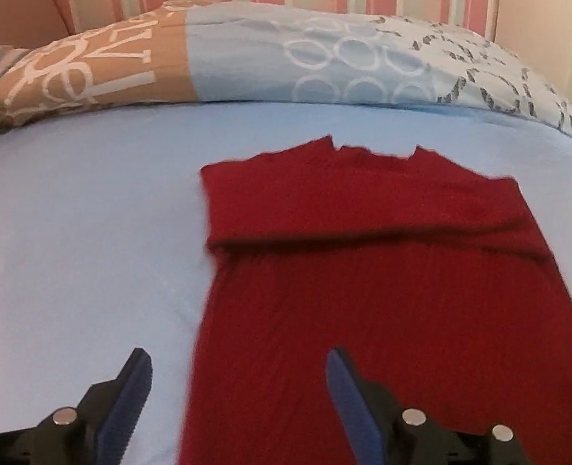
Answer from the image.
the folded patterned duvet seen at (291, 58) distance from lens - 57.5 cm
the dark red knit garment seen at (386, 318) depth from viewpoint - 25.1 cm
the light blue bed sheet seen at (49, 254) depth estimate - 29.8 cm
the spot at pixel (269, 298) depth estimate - 26.2 cm
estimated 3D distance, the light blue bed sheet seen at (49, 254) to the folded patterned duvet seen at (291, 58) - 53.3 cm
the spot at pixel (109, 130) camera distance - 54.3 cm
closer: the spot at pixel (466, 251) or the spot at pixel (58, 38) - the spot at pixel (466, 251)
